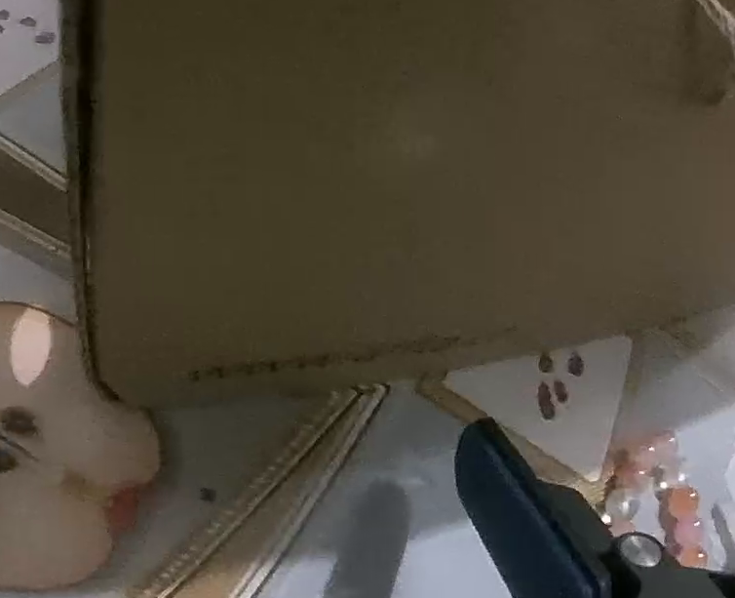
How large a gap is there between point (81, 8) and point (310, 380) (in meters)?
0.098

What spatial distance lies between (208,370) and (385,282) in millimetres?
38

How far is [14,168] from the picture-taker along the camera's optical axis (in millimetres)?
138

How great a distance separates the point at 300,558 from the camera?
0.381 feet

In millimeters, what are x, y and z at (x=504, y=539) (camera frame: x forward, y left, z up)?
(94, -25, -40)

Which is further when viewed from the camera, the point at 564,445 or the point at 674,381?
the point at 674,381

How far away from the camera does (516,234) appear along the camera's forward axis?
94mm

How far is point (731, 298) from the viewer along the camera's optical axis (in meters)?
0.206

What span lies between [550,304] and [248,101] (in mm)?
96

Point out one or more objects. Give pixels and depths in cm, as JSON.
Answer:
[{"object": "torn-topped cardboard box", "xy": [410, 152], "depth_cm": 6.8}]

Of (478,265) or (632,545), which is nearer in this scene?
(632,545)

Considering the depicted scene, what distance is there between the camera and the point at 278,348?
10.7 cm

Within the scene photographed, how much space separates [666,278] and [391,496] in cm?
8.9

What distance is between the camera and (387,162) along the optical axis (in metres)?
0.068

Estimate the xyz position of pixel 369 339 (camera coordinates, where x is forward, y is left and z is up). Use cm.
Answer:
(11.6, -0.1, -0.8)

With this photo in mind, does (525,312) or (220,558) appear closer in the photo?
(220,558)

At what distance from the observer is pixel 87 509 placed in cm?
10.5

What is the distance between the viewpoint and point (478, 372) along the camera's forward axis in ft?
0.513
